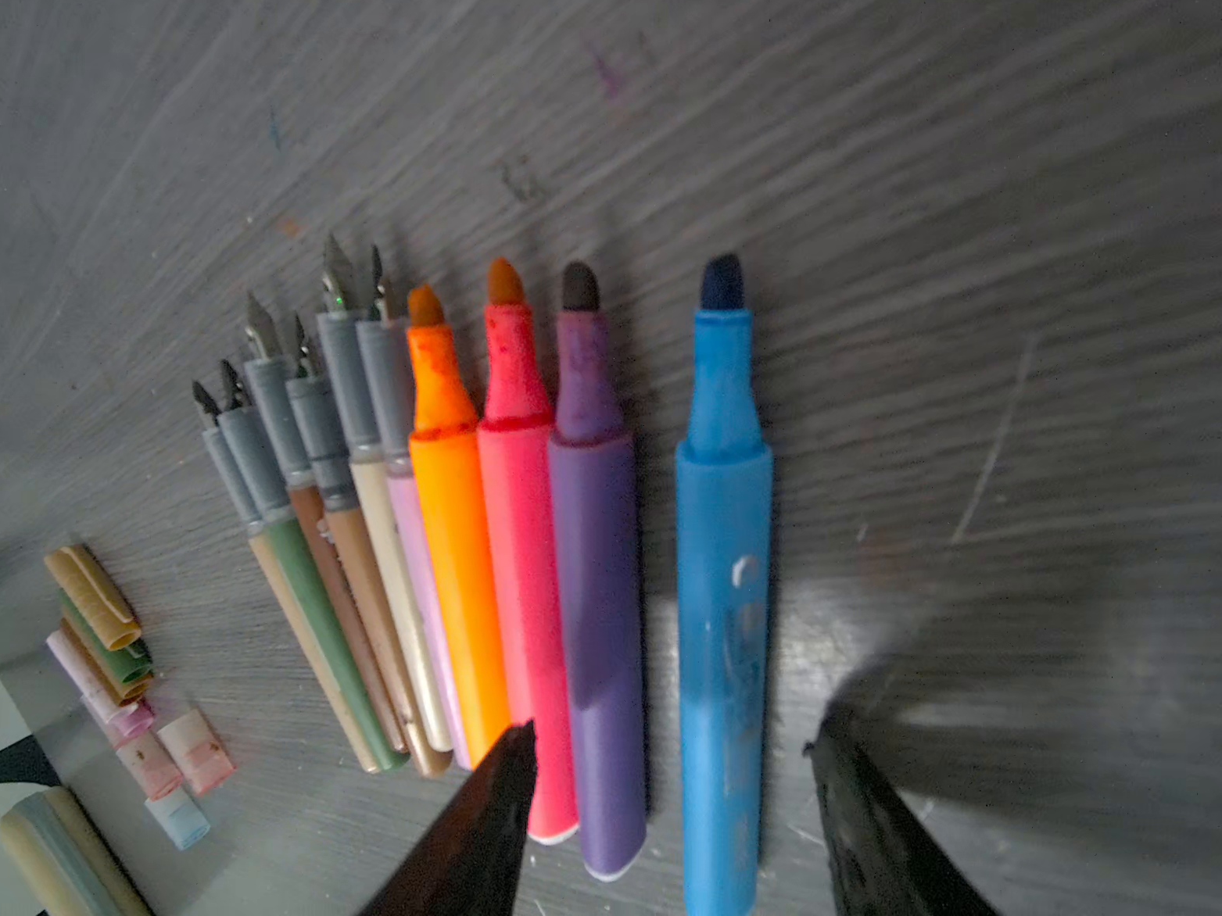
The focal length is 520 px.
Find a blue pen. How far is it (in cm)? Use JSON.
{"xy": [723, 588], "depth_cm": 8.4}
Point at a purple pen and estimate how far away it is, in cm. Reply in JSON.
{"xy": [599, 588], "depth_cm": 9.4}
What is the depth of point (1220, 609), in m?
0.065
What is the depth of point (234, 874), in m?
0.328
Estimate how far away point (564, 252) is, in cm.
9.1
